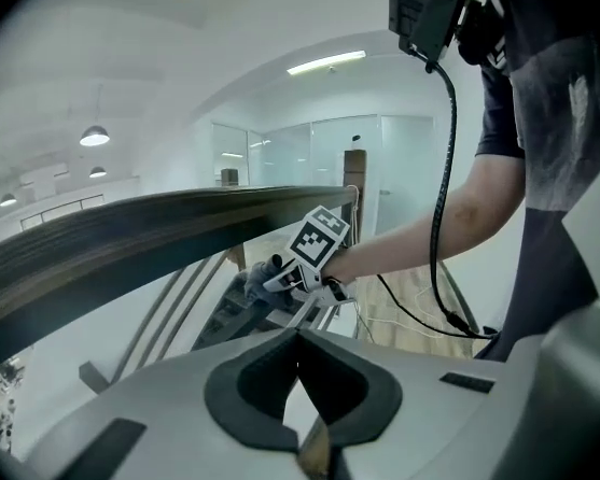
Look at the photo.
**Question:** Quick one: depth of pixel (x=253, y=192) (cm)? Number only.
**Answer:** 19.2

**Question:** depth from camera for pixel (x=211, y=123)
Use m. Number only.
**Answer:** 2.334

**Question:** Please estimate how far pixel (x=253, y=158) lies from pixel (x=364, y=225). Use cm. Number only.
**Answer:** 268.3

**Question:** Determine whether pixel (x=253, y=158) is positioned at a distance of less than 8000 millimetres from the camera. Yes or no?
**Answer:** Yes

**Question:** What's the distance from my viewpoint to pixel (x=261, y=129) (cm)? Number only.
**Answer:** 320.8

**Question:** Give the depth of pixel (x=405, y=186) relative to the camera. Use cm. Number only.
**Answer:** 238.0

